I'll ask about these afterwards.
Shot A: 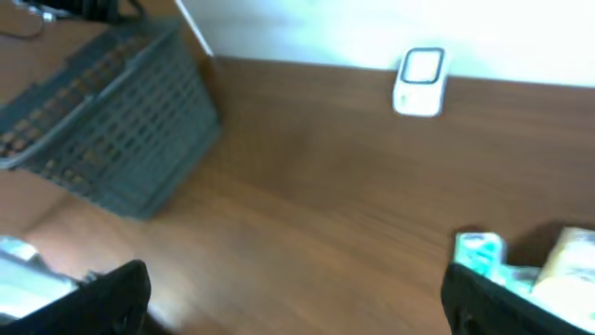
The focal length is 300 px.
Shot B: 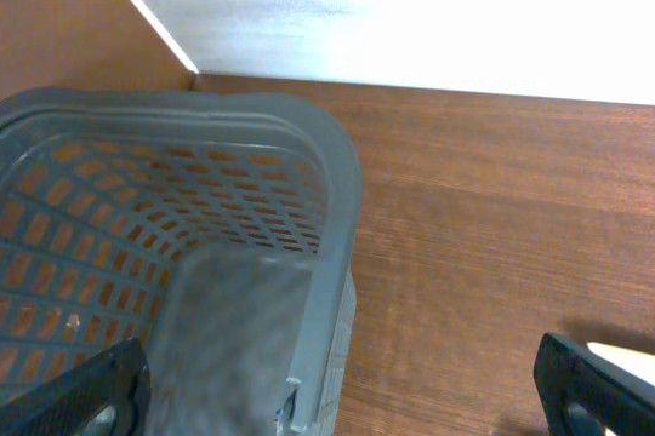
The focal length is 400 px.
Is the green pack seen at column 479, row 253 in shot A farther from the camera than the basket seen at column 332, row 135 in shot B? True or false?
True
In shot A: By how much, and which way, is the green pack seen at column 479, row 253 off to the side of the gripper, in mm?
245 mm right
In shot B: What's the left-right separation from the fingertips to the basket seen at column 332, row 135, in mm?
7 mm left
